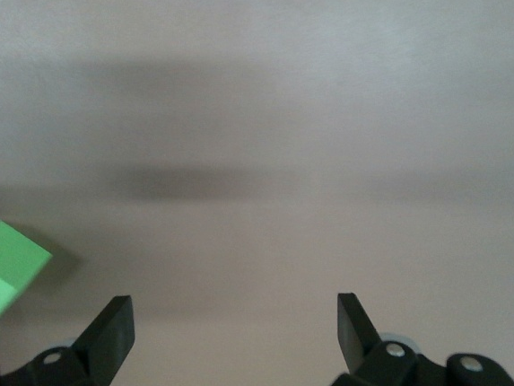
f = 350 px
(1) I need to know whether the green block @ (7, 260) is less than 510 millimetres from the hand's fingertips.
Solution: yes
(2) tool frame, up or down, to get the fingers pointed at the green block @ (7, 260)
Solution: down
